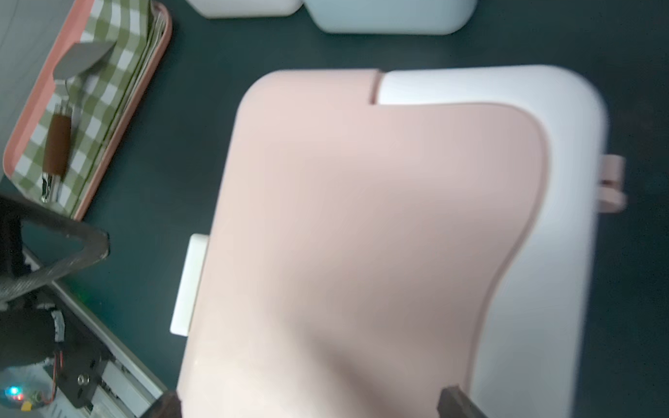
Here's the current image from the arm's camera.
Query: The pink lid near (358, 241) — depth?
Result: The camera is 5.4 in from the pink lid near (358, 241).
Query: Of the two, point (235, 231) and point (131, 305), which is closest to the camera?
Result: That would be point (235, 231).
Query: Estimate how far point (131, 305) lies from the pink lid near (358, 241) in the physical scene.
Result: Just about 13.4 in.
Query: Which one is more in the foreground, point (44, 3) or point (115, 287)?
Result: That's point (115, 287).
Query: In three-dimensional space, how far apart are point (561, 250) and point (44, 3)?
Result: Looks like 28.2 in.
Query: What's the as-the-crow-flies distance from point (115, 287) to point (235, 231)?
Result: The distance is about 12.2 in.
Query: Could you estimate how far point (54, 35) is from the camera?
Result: Estimated at 19.9 in.
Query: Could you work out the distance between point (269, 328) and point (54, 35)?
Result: About 25.5 in apart.
